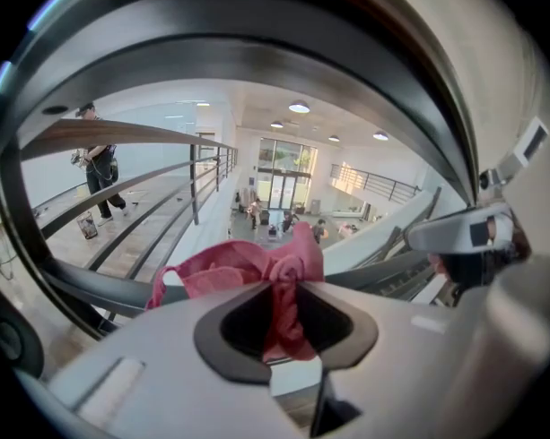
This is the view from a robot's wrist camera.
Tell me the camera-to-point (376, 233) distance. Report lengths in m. approximately 2.3 meters
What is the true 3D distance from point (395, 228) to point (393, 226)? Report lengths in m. approximately 0.1 meters
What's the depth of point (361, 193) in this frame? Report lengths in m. approximately 5.4 meters
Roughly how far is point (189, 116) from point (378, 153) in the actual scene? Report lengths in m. approximately 7.1 meters
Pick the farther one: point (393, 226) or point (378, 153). point (378, 153)
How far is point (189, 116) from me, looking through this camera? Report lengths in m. approximately 2.8 meters
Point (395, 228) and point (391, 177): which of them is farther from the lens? point (391, 177)
